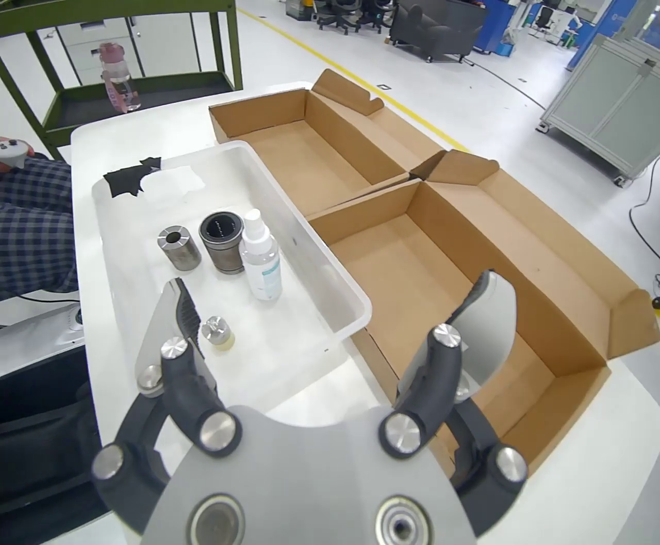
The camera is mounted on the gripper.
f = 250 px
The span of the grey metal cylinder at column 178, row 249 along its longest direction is 61 mm.
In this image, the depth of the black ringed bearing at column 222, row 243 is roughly 279 mm.
